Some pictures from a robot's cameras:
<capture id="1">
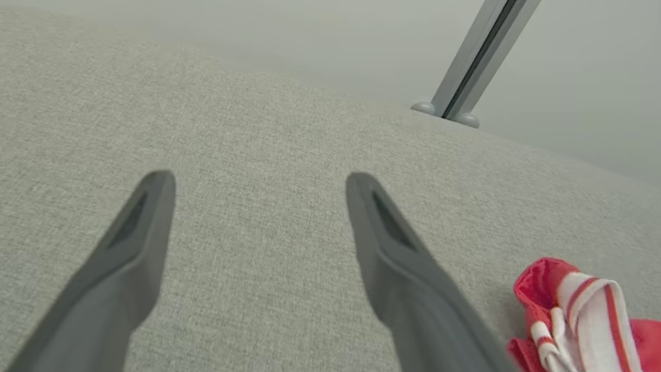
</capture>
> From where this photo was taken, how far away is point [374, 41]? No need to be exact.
27 in or so.
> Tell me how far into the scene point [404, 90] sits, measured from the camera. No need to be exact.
Roughly 29 in.
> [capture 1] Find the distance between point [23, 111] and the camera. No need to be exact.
I'd say 11 in.
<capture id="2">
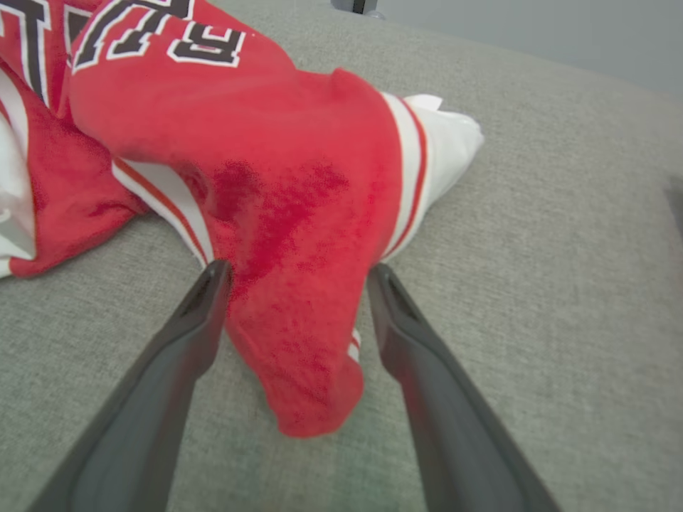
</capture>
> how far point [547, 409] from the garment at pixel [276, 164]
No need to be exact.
Around 5 in, point to point.
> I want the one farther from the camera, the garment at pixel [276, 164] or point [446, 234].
Point [446, 234] is the farther one.
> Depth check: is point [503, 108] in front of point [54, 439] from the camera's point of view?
No
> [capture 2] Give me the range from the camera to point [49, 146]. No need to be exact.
The depth is 5 in.
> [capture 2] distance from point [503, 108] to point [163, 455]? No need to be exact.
My estimate is 9 in.
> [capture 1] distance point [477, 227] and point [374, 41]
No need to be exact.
Just about 18 in.
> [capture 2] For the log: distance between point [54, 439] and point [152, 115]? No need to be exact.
About 4 in apart.
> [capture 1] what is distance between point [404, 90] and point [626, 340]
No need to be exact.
Around 22 in, point to point.
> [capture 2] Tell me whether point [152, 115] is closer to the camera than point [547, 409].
Yes
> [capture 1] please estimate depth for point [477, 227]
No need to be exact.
Estimated at 13 in.
